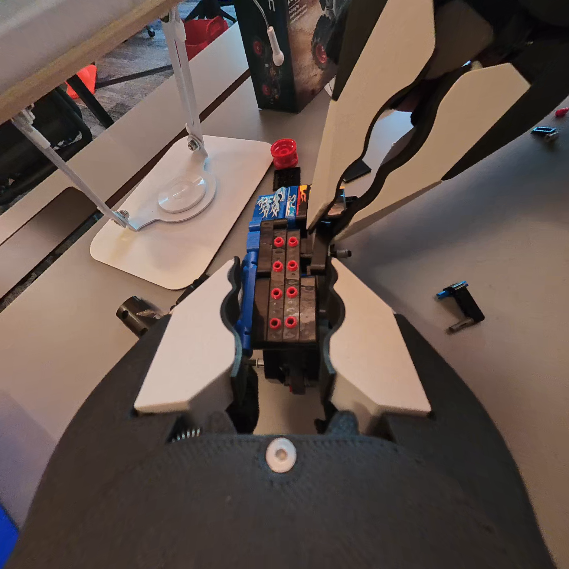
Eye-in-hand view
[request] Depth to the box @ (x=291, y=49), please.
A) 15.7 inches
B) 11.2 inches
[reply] B
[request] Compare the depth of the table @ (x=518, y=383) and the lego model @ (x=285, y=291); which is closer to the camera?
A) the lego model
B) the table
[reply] A
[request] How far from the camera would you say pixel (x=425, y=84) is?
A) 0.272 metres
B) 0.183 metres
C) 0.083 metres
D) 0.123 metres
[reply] D
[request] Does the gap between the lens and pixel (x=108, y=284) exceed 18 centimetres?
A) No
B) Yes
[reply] B
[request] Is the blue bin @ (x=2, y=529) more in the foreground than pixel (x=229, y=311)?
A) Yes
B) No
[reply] B
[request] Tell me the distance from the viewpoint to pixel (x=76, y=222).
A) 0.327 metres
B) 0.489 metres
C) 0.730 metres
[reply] A
